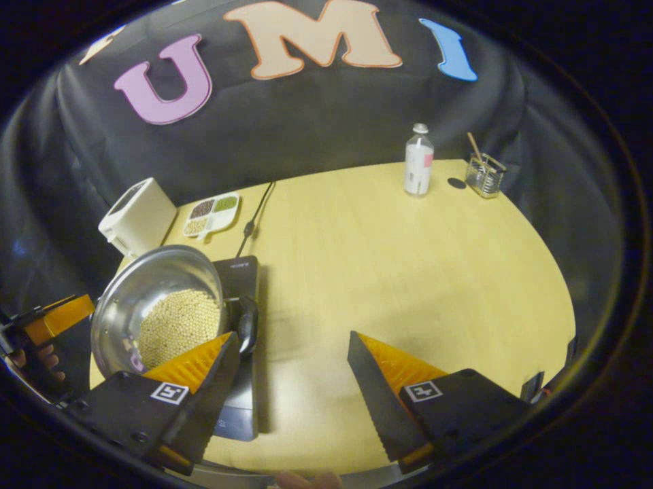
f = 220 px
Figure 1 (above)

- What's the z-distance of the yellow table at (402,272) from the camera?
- I'd say 36.0 cm.
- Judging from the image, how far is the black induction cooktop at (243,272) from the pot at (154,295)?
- Somewhere around 17.6 cm.
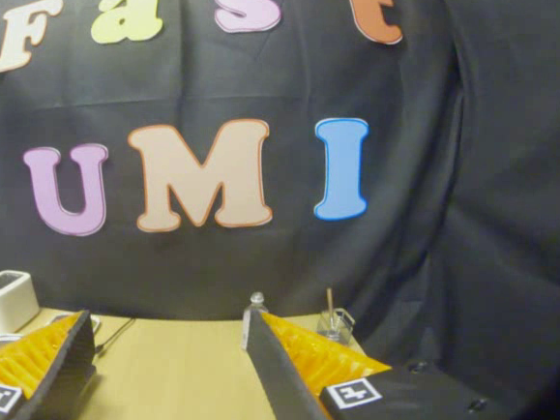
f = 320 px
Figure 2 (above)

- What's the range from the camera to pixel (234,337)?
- Its depth is about 81.3 cm.
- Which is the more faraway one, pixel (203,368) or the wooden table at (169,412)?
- Pixel (203,368) sits farther back.
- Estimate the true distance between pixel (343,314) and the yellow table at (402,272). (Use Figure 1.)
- 13.1 cm or so.
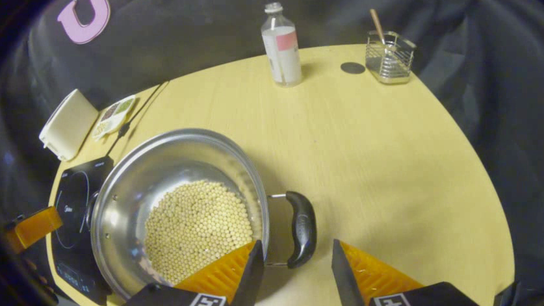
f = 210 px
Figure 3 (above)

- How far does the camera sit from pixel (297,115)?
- Estimated at 35.1 cm.
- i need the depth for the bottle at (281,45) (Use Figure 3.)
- 32.7 cm, roughly.
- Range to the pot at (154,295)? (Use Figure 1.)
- Estimated at 28.3 cm.
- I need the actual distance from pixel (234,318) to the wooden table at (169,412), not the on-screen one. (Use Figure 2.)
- Straight line: 43.9 cm.
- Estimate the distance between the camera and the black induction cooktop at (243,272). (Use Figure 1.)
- About 32.8 cm from the camera.
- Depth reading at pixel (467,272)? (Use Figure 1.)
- I'd say 33.6 cm.
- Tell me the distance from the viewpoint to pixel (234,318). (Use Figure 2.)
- Somewhere near 91.0 cm.
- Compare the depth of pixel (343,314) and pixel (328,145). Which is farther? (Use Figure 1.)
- Pixel (328,145) is the more distant one.
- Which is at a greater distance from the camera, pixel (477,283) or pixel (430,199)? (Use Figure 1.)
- It would be pixel (430,199).
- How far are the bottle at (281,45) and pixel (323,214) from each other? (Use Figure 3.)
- Just about 31.9 cm.
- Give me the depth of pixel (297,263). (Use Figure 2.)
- That's 91.4 cm.
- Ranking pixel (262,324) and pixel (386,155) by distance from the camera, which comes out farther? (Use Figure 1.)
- Pixel (386,155) is more distant.
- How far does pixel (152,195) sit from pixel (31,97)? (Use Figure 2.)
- About 53.9 cm.
